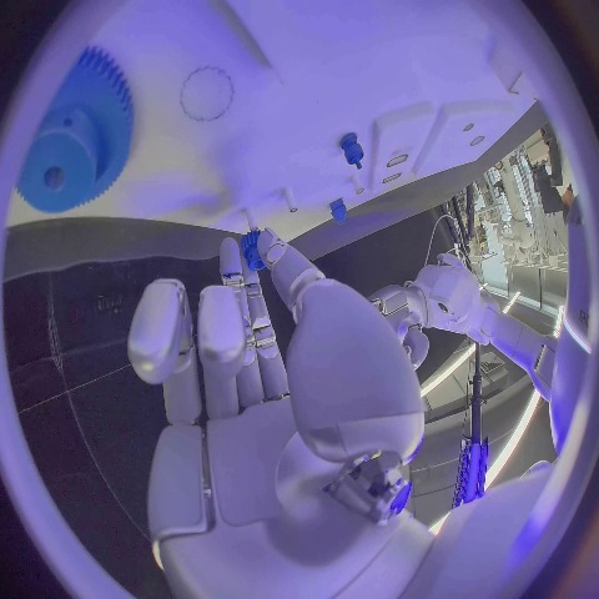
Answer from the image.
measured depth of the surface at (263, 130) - 3.0 inches
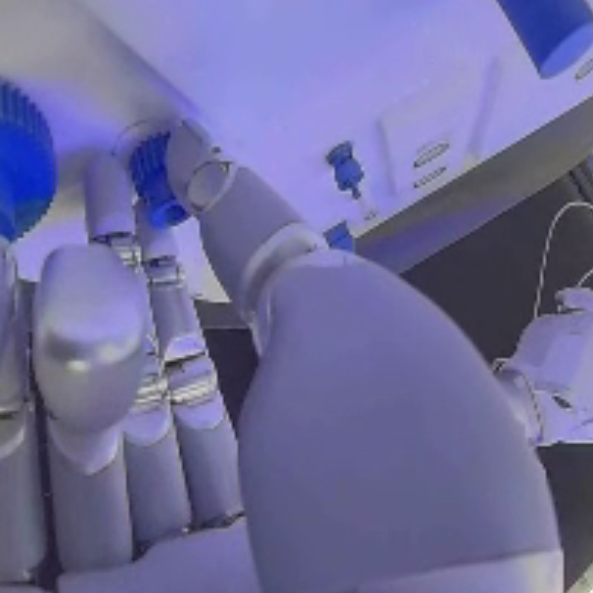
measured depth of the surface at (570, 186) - 27.4 inches
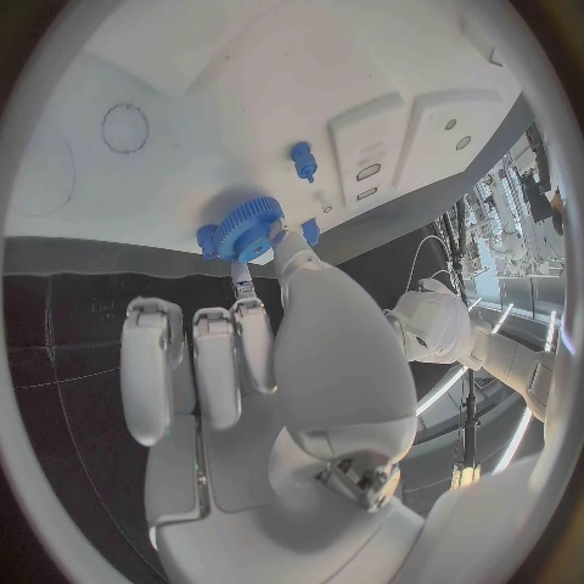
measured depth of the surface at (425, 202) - 9.4 inches
